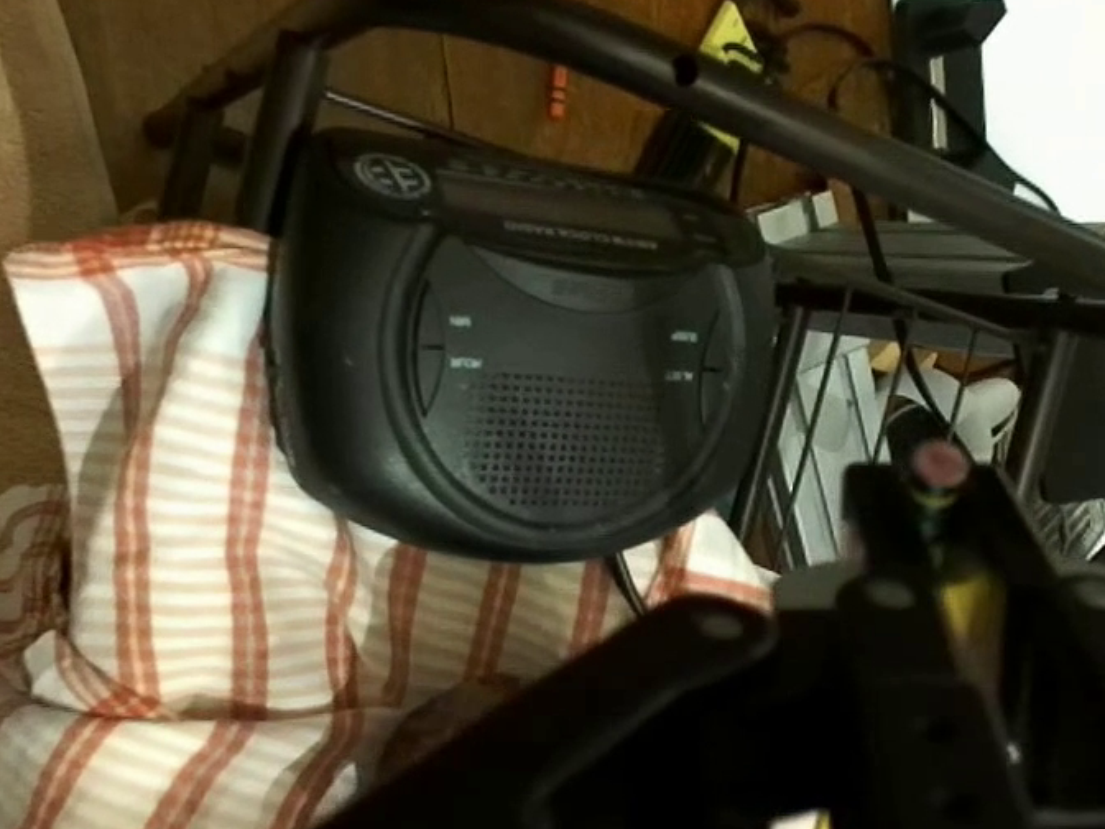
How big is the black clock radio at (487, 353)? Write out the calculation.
Physical size ≈ 13.6 cm
Endpoints: (268, 322), (766, 394)
Size in the image = sqrt((766 - 268)^2 + (394 - 322)^2) = 503 px
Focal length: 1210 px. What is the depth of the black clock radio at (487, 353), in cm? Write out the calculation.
Depth = focal length * physical size / size in the image = 1210 * 13.6 / 503 = 32.7 cm
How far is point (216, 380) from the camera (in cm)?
30.4
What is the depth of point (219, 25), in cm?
59.0
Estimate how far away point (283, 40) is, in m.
0.31
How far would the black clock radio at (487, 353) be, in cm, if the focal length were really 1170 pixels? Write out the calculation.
Depth = focal length * physical size / size in the image = 1170 * 13.6 / 503 = 31.6 cm
